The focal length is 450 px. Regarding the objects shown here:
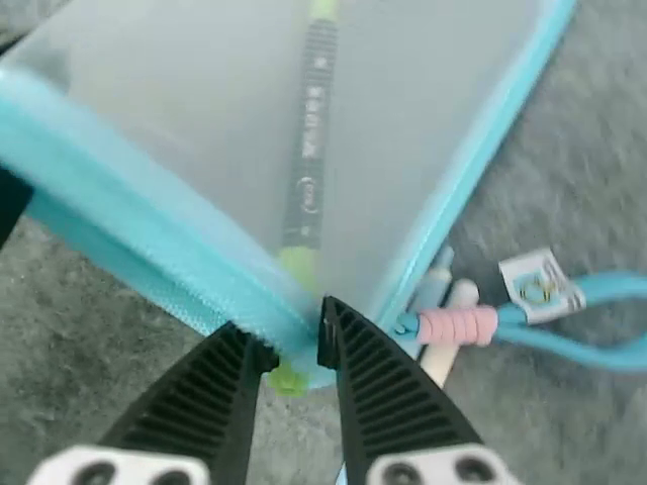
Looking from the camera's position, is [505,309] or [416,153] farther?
[505,309]

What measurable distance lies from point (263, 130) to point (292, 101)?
1.6 centimetres

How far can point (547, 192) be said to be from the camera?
8.06 inches

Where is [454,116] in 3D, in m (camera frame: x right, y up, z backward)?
(0.046, 0.048, -0.174)

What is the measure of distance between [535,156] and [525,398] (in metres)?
0.108

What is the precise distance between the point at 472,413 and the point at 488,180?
0.340 feet

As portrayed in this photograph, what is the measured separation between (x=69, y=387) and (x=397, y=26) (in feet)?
0.641

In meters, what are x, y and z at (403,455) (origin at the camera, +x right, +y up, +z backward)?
(0.011, -0.033, -0.072)

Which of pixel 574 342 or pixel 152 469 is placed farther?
pixel 574 342

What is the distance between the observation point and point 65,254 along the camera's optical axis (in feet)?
0.621

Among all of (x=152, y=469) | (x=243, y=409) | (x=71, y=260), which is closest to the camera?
(x=152, y=469)

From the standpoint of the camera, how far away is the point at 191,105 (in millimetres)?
158

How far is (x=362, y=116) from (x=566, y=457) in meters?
0.174

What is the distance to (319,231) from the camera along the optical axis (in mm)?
164

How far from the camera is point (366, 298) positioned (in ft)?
0.532

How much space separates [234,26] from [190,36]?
0.052 feet

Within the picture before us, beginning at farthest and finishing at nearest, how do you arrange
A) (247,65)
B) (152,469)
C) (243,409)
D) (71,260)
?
(71,260)
(247,65)
(243,409)
(152,469)

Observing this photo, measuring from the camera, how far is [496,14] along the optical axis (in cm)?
19.1

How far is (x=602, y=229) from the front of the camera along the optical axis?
0.206 meters

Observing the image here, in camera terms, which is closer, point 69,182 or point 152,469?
point 152,469

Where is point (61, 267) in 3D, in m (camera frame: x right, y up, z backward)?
(-0.113, -0.010, -0.189)

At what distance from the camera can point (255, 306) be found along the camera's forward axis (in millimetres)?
101

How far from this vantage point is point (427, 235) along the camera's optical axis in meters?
0.167
